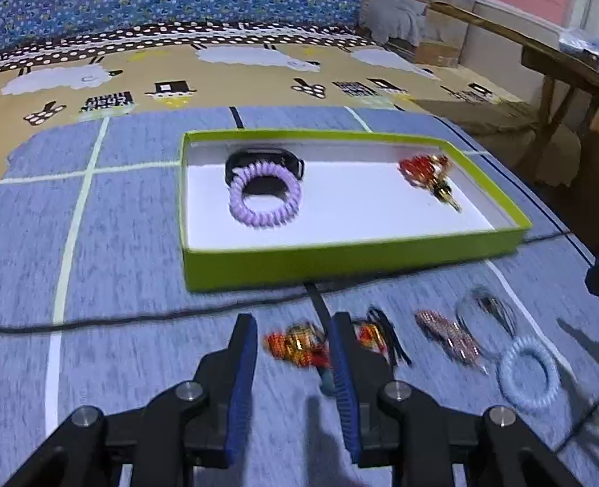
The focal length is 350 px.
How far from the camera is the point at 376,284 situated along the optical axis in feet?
0.736

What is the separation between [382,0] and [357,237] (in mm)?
1382

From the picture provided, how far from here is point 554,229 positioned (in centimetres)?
32.0

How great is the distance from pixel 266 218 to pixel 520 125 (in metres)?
0.878

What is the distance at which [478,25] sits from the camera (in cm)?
47.8

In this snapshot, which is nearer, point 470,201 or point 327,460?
point 327,460

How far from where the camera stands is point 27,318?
0.159m

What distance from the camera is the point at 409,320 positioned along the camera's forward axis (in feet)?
0.679

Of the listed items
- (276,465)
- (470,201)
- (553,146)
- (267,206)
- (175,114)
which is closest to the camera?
(276,465)

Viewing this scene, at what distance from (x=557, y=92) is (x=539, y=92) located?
0.349 metres

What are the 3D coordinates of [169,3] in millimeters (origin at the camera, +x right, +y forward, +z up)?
(-478, 1014, 889)

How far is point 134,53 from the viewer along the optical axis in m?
0.818

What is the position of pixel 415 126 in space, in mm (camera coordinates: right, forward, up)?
(162, 451, 161)

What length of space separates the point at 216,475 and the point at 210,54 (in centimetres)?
99.9

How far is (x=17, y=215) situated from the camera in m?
0.217

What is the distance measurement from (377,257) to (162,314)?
0.440 feet

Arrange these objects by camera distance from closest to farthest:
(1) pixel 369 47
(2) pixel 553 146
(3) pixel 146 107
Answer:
(3) pixel 146 107 → (2) pixel 553 146 → (1) pixel 369 47

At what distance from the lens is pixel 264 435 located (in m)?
0.145

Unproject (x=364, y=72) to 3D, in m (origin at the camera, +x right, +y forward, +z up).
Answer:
(0.188, 0.909, 0.488)

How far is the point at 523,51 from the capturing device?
446 mm

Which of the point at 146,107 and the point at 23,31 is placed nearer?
the point at 146,107

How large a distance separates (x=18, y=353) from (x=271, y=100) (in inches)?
23.81
